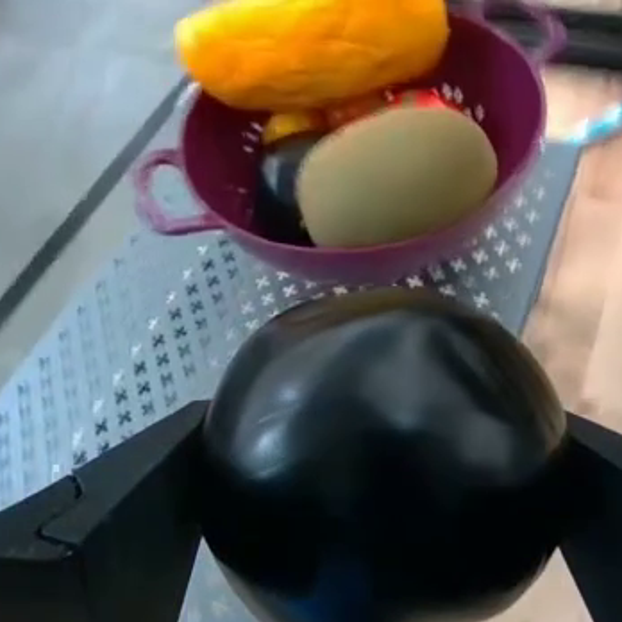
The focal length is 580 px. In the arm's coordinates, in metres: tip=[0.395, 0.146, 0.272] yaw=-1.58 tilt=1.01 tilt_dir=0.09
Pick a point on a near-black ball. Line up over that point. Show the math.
Near-black ball: pixel (379, 456)
Going straight down, the gripper lands at: (374, 427)
Offset right in the image ≈ 0.002 m
Offset up in the image ≈ -0.020 m
Image right, in the arm's axes = (cos(yaw), sin(yaw)) = (cos(-1.58), sin(-1.58)) = (-0.009, -1.000)
Image up, in the arm's axes = (-sin(yaw), cos(yaw)) = (1.000, -0.009)
Move = offset right * image right + offset up * image up = 0.002 * (-0.009, -1.000) + (-0.020) * (1.000, -0.009) = (-0.020, -0.002) m
Goal = tip + move = (0.395, 0.146) + (-0.020, -0.002) = (0.375, 0.144) m
Length of the move = sqrt((-0.020)^2 + (-0.002)^2) = 0.02010 m
Lined up already (within 0.02 m)? 0.02010 >= 0.02, so no
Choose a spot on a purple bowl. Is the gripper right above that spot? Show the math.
Purple bowl: pixel (310, 263)
Going straight down, the gripper lands at: (374, 427)
Offset right in the image ≈ -0.023 m
Offset up in the image ≈ 0.092 m
Image right, in the arm's axes = (cos(yaw), sin(yaw)) = (cos(-1.58), sin(-1.58)) = (-0.009, -1.000)
Image up, in the arm's axes = (-sin(yaw), cos(yaw)) = (1.000, -0.009)
Move = offset right * image right + offset up * image up = -0.023 * (-0.009, -1.000) + 0.092 * (1.000, -0.009) = (0.092, 0.022) m
Goal = tip + move = (0.395, 0.146) + (0.092, 0.022) = (0.487, 0.168) m
Length of the move = sqrt(0.092^2 + 0.022^2) = 0.095 m
Lined up (within 0.02 m)? 0.095 >= 0.02, so no
